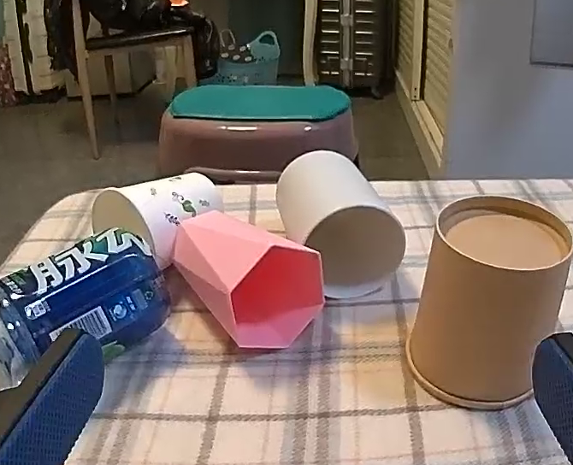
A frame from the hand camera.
- Which one is closer to the lens, the spot at pixel (181, 385) or the spot at pixel (33, 214), in this image?
= spot at pixel (181, 385)
- Identify whichever of the spot at pixel (116, 350) and the spot at pixel (511, 87) lies farther from the camera.
= spot at pixel (511, 87)
- Less than 3m from the camera: is that where the spot at pixel (363, 15) is? Yes or no?
= Yes.
- Nearer to camera: the spot at pixel (193, 213), or the spot at pixel (324, 222)?
= spot at pixel (324, 222)
